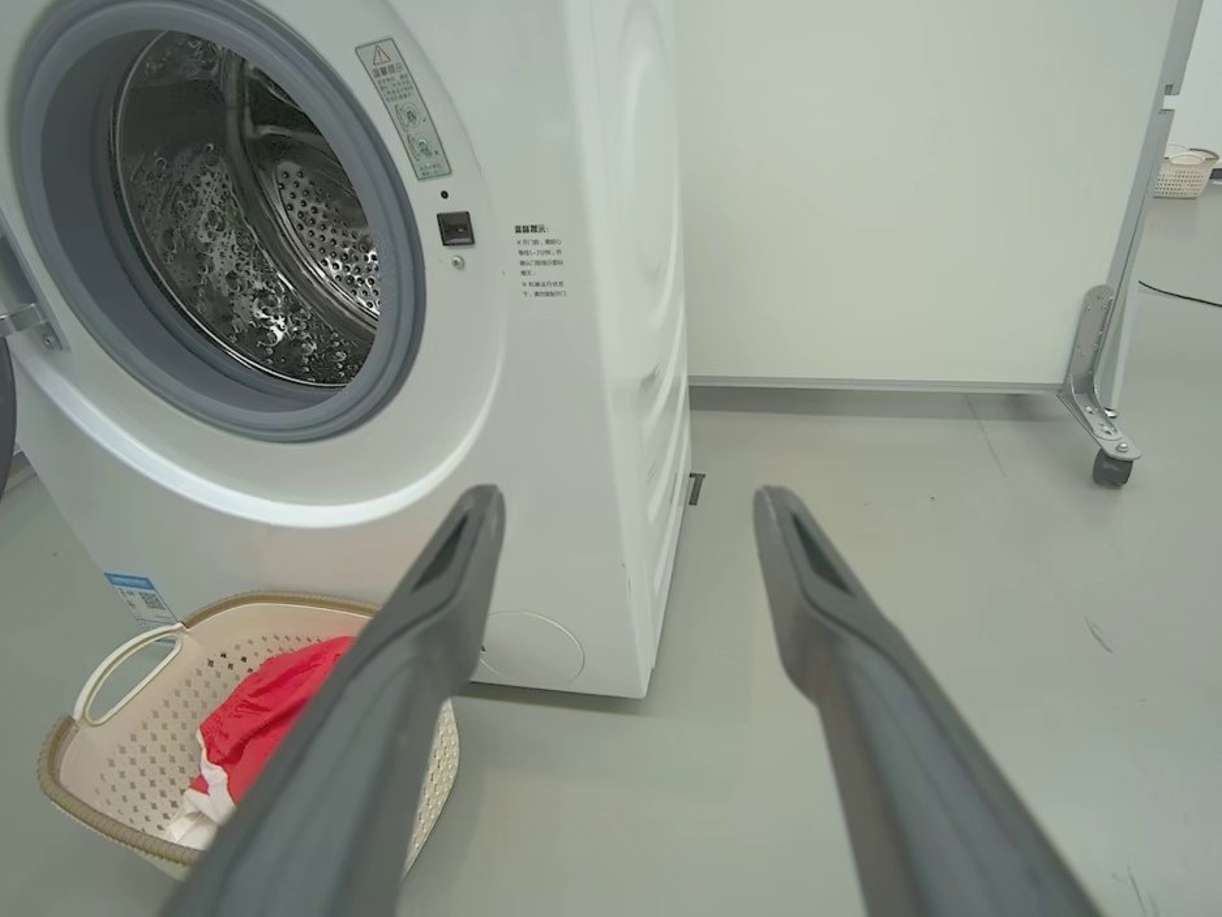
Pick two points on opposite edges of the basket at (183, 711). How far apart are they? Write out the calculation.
Actual size ≈ 24.0 cm
Edges: (97, 832), (269, 593)
Size in the image = sqrt((269 - 97)^2 + (832 - 593)^2) = 294 px
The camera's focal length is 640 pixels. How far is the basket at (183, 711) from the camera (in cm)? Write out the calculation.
Depth = focal length * actual size / size in the image = 640 * 24.0 / 294 = 52.2 cm
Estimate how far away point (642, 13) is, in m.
0.505
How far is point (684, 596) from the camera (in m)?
0.780
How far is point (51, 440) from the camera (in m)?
0.594
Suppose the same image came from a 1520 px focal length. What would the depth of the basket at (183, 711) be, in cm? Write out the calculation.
Depth = focal length * actual size / size in the image = 1520 * 24.0 / 294 = 124.1 cm
